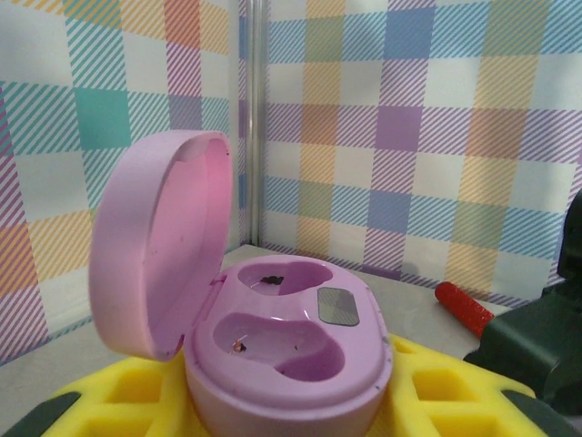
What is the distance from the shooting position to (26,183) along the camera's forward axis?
0.462 m

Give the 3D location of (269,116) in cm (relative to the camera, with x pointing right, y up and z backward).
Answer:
(-3.9, 25.1, -86.5)

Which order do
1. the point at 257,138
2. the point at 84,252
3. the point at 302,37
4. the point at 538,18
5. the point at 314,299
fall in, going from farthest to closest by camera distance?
the point at 257,138 > the point at 302,37 > the point at 538,18 > the point at 84,252 > the point at 314,299

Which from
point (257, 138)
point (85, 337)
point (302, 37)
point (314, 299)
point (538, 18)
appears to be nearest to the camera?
point (314, 299)

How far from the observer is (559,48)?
0.582 metres

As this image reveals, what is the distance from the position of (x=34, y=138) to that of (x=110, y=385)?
516 millimetres

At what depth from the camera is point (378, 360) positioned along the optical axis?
0.209 feet

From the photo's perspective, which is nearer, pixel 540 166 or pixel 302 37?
pixel 540 166

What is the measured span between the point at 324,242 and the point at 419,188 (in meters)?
0.259

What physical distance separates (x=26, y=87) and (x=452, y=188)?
0.716 m

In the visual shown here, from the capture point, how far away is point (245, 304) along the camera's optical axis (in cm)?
7.6

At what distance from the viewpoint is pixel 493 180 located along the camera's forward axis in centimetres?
67.0

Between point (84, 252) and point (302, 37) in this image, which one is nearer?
point (84, 252)

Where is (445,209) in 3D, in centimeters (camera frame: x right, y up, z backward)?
(32.4, 2.0, -72.3)

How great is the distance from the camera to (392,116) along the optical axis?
0.731 m

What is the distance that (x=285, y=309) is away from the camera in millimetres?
74

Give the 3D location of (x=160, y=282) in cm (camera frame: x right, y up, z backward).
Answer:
(-2.6, -1.3, -7.5)

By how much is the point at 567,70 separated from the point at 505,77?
8.8 centimetres

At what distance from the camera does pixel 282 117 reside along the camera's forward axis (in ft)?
2.789

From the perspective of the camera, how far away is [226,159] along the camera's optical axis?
0.306ft

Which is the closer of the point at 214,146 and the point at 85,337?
the point at 214,146

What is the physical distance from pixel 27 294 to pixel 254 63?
2.085 ft

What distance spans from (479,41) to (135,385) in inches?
29.97
